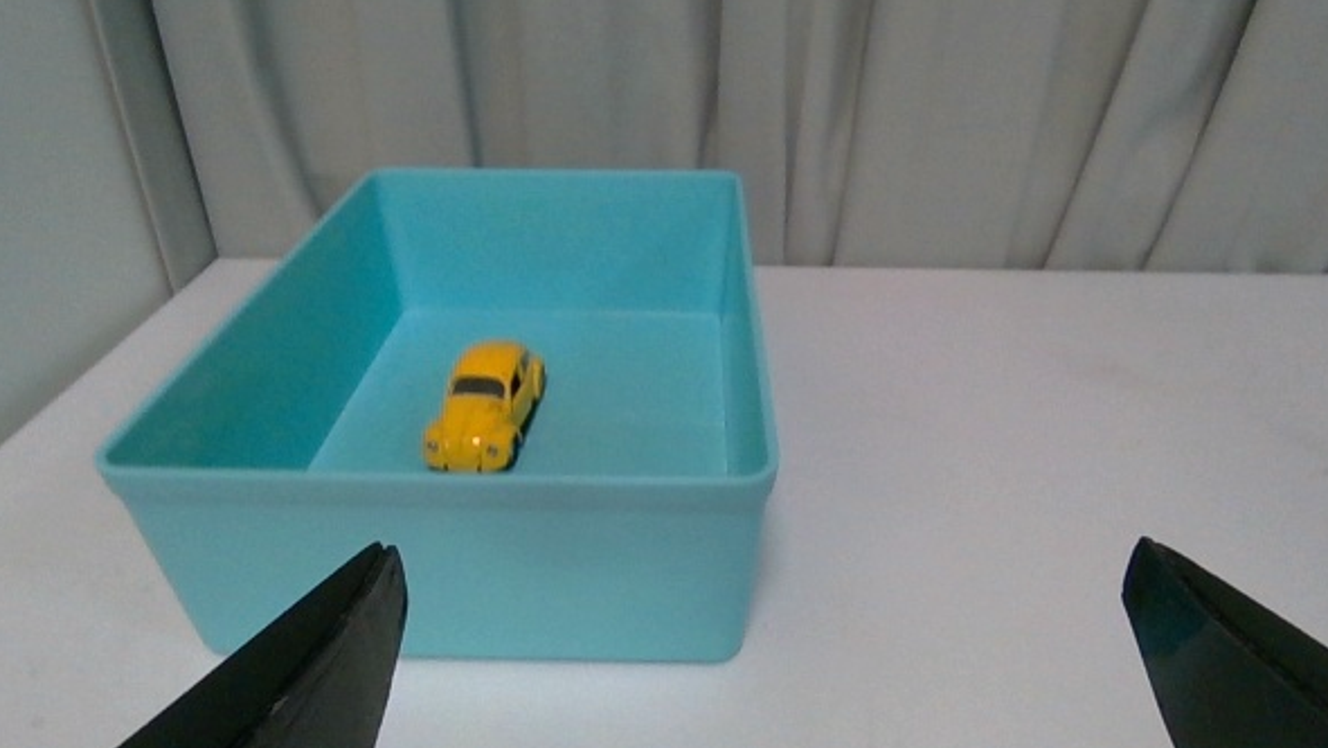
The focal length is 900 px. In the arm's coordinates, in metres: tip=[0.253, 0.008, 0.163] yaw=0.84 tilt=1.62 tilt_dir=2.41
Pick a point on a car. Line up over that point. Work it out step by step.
Car: at (485, 404)
Spot straight below the gripper: below the picture
Error right in the picture ≈ -0.100 m
Error up in the picture ≈ 0.317 m
Picture right, in the arm's axes = (cos(yaw), sin(yaw)) = (cos(0.84), sin(0.84)) = (0.667, 0.745)
Picture up, in the arm's axes = (-sin(yaw), cos(yaw)) = (-0.745, 0.667)
Move = error right · picture right + error up · picture up = -0.100 · (0.667, 0.745) + 0.317 · (-0.745, 0.667) = (-0.303, 0.137) m
New position = tip + move = (0.253, 0.008) + (-0.303, 0.137) = (-0.050, 0.145) m
Distance to move = √((-0.303)² + 0.137²) = 0.333 m
Lined up already (within 0.02 m)? 0.333 ≥ 0.02, so no
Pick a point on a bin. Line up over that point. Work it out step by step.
Bin: at (516, 577)
Spot straight below the gripper: below the picture
Error right in the picture ≈ -0.064 m
Error up in the picture ≈ 0.185 m
Picture right, in the arm's axes = (cos(yaw), sin(yaw)) = (cos(0.84), sin(0.84)) = (0.667, 0.745)
Picture up, in the arm's axes = (-sin(yaw), cos(yaw)) = (-0.745, 0.667)
Move = error right · picture right + error up · picture up = -0.064 · (0.667, 0.745) + 0.185 · (-0.745, 0.667) = (-0.181, 0.076) m
New position = tip + move = (0.253, 0.008) + (-0.181, 0.076) = (0.072, 0.084) m
Distance to move = √((-0.181)² + 0.076²) = 0.196 m
Lined up already (within 0.02 m)? 0.196 ≥ 0.02, so no
